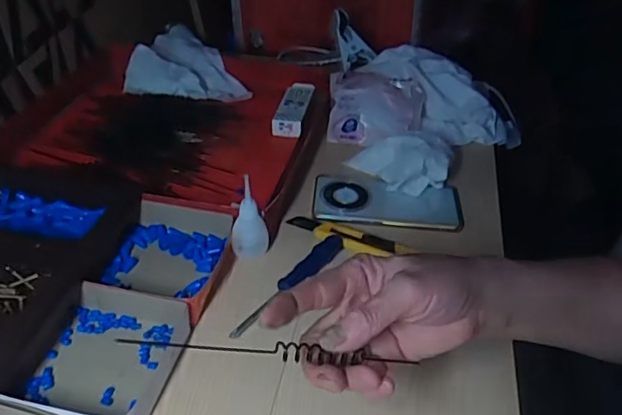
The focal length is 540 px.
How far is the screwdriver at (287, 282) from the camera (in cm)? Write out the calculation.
Edges: (233, 338), (341, 236)
Actual size parallel to the image plane ≈ 14.1 cm
Size in pixels = sqrt((341 - 233)^2 + (338 - 236)^2) = 149 px
Depth = focal length * actual size / size in pixels = 540 * 14.1 / 149 = 51.1 cm
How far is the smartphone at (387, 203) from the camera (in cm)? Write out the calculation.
Edges: (313, 196), (461, 208)
Actual size parallel to the image plane ≈ 17.3 cm
Size in pixels = sqrt((461 - 313)^2 + (208 - 196)^2) = 148 px
Depth = focal length * actual size / size in pixels = 540 * 17.3 / 148 = 63.1 cm
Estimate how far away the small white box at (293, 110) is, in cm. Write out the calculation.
Edges: (300, 82), (283, 137)
Actual size parallel to the image plane ≈ 8.1 cm
Size in pixels = sqrt((300 - 283)^2 + (137 - 82)^2) = 58 px
Depth = focal length * actual size / size in pixels = 540 * 8.1 / 58 = 75.4 cm
